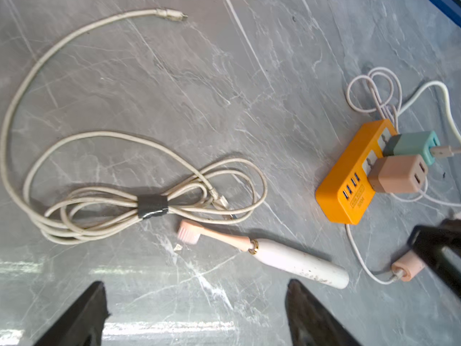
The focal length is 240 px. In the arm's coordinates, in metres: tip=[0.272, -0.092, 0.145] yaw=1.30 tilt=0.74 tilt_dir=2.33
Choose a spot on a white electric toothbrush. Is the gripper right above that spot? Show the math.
White electric toothbrush: pixel (275, 255)
Where the gripper would land: (133, 238)
Error right in the picture ≈ 0.141 m
Error up in the picture ≈ -0.022 m
Picture right, in the arm's axes = (cos(yaw), sin(yaw)) = (cos(1.30), sin(1.30)) = (0.267, 0.964)
Picture up, in the arm's axes = (-sin(yaw), cos(yaw)) = (-0.964, 0.267)
Move = error right × picture right + error up × picture up = 0.141 × (0.267, 0.964) + (-0.022) × (-0.964, 0.267) = (0.059, 0.130) m
Goal = tip + move = (0.272, -0.092) + (0.059, 0.130) = (0.331, 0.038) m
Length of the move = √(0.059² + 0.130²) = 0.143 m
Lined up (within 0.02 m)? 0.143 ≥ 0.02, so no
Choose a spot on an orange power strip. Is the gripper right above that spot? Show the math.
Orange power strip: pixel (345, 192)
Where the gripper would land: (133, 238)
Error right in the picture ≈ 0.243 m
Error up in the picture ≈ 0.038 m
Picture right, in the arm's axes = (cos(yaw), sin(yaw)) = (cos(1.30), sin(1.30)) = (0.267, 0.964)
Picture up, in the arm's axes = (-sin(yaw), cos(yaw)) = (-0.964, 0.267)
Move = error right × picture right + error up × picture up = 0.243 × (0.267, 0.964) + 0.038 × (-0.964, 0.267) = (0.028, 0.244) m
Goal = tip + move = (0.272, -0.092) + (0.028, 0.244) = (0.300, 0.152) m
Length of the move = √(0.028² + 0.244²) = 0.246 m
Lined up (within 0.02 m)? 0.246 ≥ 0.02, so no
